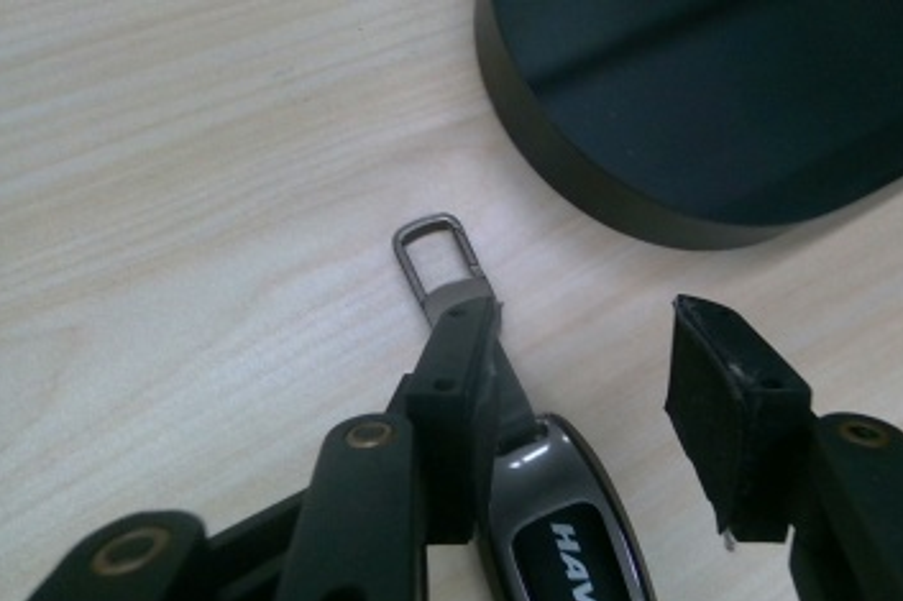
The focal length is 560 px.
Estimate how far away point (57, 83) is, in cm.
15.5
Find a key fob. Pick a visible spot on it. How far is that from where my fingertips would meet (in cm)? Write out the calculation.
Where the fingertips would meet: at (579, 344), depth: about 11.4 cm
Key fob: at (564, 563), depth: about 14.4 cm
Forward = object depth - fingertip depth = 14.4 - 11.4 = 3.0 cm
Right of the fingertips: about -0.1 cm
Down from the fingertips: about 5.9 cm
Straight-line distance = sqrt(forward^2 + right^2 + down^2) = sqrt(3.0^2 + (-0.1)^2 + 5.9^2) = 6.6 cm
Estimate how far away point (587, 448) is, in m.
0.153
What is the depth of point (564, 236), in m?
0.177
